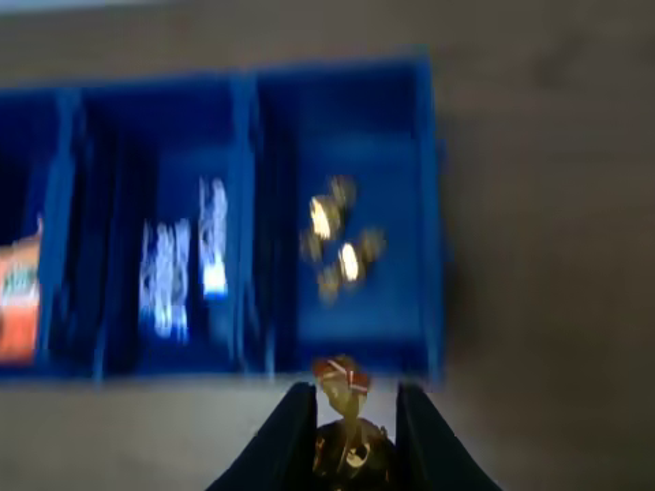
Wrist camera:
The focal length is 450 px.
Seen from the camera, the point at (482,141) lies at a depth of 30 centimetres.
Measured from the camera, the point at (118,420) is 30 centimetres away.
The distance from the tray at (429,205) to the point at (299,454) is 16 centimetres.
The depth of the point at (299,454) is 7 centimetres.
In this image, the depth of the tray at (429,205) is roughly 21 centimetres.
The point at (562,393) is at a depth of 26 centimetres.
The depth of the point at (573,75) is 30 centimetres.
